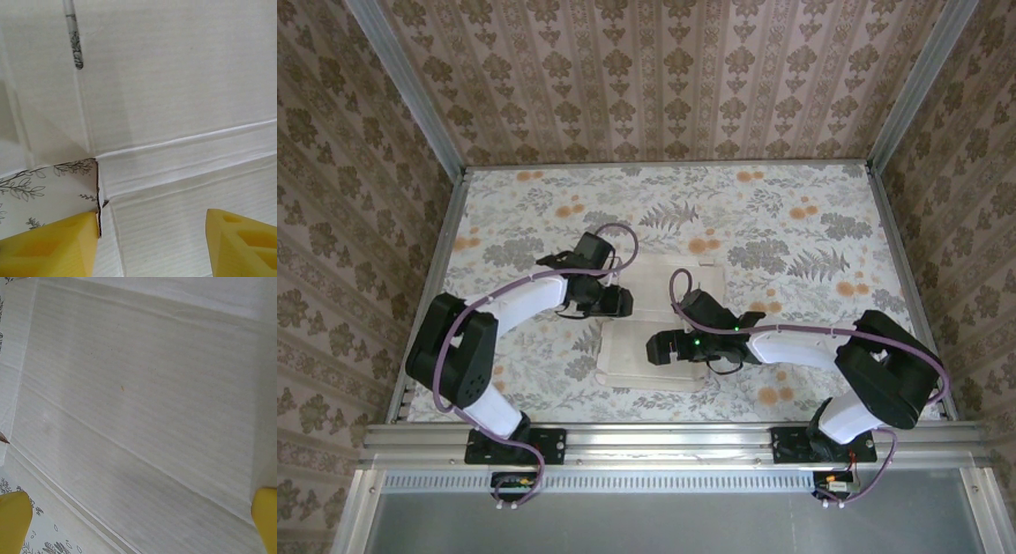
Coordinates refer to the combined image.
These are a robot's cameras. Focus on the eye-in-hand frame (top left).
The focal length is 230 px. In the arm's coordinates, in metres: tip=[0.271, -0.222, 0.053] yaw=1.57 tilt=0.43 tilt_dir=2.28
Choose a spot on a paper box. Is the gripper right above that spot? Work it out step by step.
Paper box: pixel (190, 86)
Spot straight below the gripper: (128, 187)
Offset right in the picture: about 0.038 m
Offset up in the picture: about 0.056 m
Picture right, in the arm's axes = (cos(yaw), sin(yaw)) = (cos(1.57), sin(1.57)) = (0.001, 1.000)
Picture up, in the arm's axes = (-sin(yaw), cos(yaw)) = (-1.000, 0.001)
Move = offset right * picture right + offset up * picture up = 0.038 * (0.001, 1.000) + 0.056 * (-1.000, 0.001) = (-0.056, 0.038) m
Goal = tip + move = (0.271, -0.222) + (-0.056, 0.038) = (0.215, -0.184) m
Length of the move = sqrt((-0.056)^2 + 0.038^2) = 0.068 m
Lined up (within 0.02 m)? 0.068 >= 0.02, so no
